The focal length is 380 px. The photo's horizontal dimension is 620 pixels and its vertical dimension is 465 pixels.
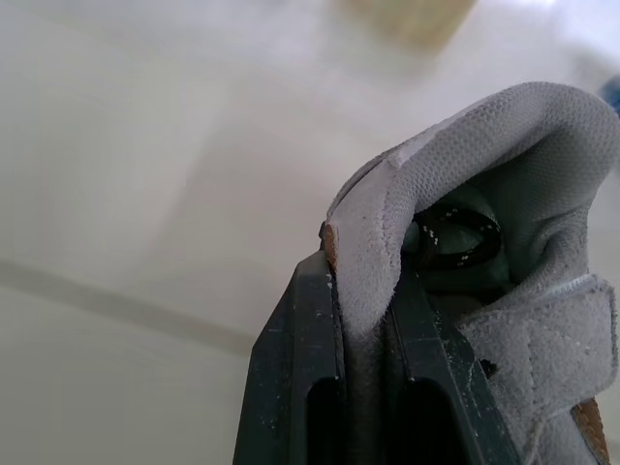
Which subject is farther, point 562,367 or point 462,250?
point 462,250

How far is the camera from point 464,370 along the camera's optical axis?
0.058 metres

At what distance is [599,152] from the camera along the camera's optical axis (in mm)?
75

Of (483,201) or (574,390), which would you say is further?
(483,201)

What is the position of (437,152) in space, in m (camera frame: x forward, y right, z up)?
(0.073, 0.024, 0.016)

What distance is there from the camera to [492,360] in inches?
2.76

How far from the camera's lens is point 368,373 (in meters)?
0.064

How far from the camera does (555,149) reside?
79 millimetres

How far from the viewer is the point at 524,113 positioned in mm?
73

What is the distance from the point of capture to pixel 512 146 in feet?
0.256

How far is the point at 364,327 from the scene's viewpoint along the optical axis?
0.213 feet

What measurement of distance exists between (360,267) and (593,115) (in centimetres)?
5.5

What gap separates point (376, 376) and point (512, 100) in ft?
0.186

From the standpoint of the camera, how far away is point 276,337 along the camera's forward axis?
63mm

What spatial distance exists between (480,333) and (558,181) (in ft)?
0.124

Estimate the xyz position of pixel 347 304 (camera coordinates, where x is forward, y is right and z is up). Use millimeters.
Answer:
(67, 6, -12)

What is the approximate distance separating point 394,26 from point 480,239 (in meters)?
0.201

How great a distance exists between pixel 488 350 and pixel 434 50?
228 millimetres

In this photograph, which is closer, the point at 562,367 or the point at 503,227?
the point at 562,367

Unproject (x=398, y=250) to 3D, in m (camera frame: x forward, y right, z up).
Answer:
(0.068, 0.015, -0.003)
